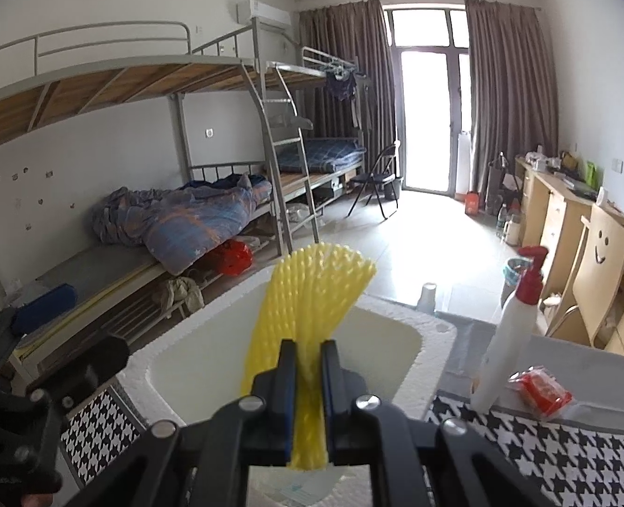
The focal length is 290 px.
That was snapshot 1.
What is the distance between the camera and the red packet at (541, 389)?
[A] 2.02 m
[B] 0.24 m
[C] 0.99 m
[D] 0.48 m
B

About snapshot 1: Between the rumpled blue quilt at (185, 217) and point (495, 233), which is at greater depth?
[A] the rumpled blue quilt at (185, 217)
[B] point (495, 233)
B

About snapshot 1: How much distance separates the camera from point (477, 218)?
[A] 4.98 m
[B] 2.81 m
B

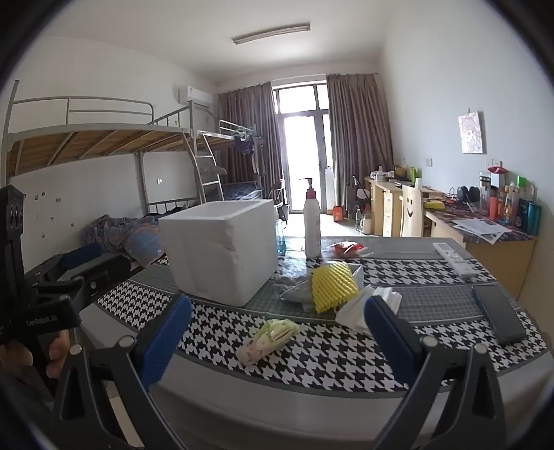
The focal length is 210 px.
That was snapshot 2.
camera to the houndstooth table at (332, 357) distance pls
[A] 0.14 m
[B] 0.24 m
B

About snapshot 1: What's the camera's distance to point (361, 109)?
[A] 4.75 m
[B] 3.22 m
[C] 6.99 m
B

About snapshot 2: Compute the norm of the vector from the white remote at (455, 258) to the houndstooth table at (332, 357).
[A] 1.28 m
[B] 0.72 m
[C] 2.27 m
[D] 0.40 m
D

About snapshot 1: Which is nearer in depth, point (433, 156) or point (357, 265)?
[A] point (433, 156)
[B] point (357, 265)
B

